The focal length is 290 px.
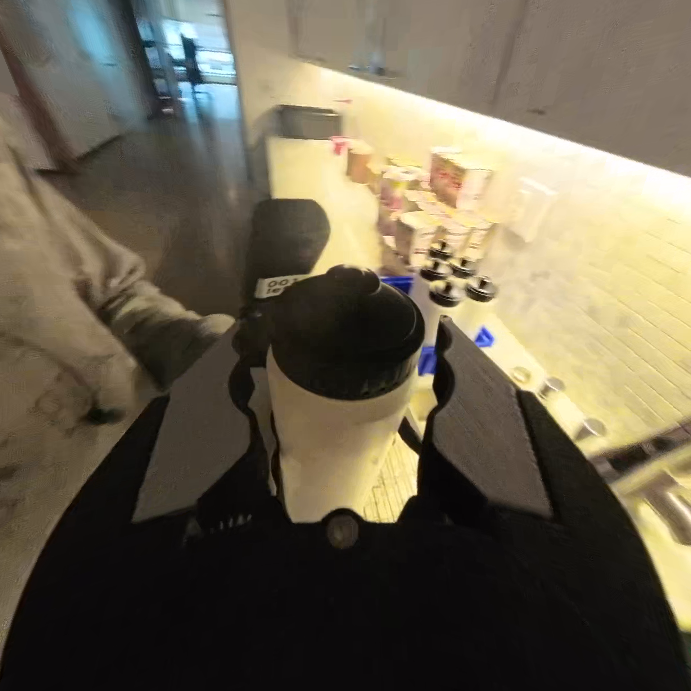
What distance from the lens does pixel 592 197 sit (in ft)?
1.878

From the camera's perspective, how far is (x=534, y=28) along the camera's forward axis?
307 mm

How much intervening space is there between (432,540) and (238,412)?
5.6 centimetres

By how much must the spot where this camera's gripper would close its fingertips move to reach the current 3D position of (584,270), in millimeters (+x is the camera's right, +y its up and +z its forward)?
(496, 141, 448)

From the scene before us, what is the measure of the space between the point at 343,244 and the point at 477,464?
44.31 inches

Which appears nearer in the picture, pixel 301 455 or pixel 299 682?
pixel 299 682

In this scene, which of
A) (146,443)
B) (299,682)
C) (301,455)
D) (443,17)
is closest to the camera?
(299,682)

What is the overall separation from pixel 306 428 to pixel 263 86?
3.205 m

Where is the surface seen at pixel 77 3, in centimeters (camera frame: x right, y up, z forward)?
(-375.1, 478.8, 405.8)

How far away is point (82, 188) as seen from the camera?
3461 millimetres

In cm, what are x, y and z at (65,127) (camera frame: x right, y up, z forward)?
(-365.3, 284.5, 378.4)

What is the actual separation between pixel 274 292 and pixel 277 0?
309.7 cm

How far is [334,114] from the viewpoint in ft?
7.558

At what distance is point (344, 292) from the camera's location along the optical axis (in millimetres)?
110

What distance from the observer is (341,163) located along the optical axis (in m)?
1.953

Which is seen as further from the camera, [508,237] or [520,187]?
[508,237]

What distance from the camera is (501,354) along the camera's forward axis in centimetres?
74.3

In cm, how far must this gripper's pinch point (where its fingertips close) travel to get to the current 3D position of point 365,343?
5.3

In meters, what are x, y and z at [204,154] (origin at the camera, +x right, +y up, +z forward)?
(-2.375, 3.216, 4.873)

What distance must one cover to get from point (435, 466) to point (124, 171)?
5.504 meters

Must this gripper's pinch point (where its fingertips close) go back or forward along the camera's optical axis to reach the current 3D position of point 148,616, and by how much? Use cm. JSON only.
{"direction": "back", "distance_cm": 11.1}

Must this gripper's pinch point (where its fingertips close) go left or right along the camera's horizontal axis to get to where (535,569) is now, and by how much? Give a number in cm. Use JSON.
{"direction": "right", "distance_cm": 3.3}

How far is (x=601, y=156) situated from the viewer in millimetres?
548

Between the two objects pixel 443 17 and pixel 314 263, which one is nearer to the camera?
pixel 314 263

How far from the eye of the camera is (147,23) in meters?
4.616

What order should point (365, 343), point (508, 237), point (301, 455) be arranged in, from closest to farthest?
point (365, 343), point (301, 455), point (508, 237)

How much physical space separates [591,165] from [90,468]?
0.885m
